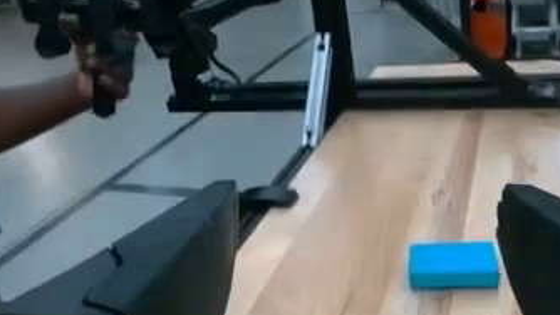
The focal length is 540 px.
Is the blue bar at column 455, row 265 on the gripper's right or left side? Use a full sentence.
To line up with the blue bar at column 455, row 265, the gripper must shift right.
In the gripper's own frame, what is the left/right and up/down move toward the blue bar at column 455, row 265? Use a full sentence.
Move the gripper 8.9 centimetres to the right and 18.2 centimetres down.
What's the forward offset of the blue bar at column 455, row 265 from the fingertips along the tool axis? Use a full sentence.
The blue bar at column 455, row 265 lies ahead of the gripper tips, along the gripper axis, by 22.1 centimetres.
